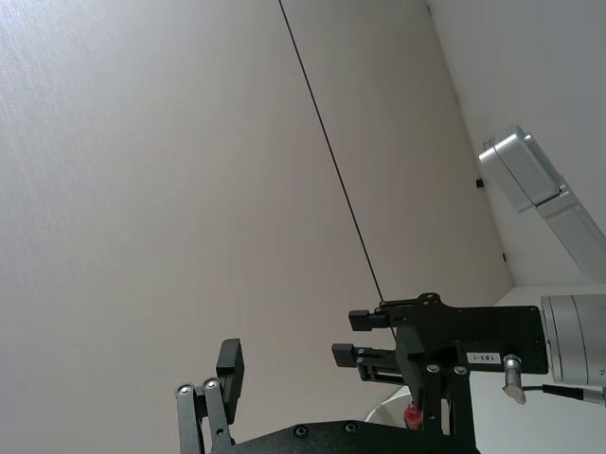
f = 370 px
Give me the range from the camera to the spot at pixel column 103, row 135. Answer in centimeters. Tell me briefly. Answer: 41.0 cm from the camera.
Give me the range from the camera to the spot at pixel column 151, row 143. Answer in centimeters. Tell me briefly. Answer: 43.8 cm from the camera.
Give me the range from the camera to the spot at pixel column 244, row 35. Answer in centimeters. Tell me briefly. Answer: 54.4 cm from the camera.
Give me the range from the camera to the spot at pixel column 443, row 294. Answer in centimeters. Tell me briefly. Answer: 69.1 cm from the camera.
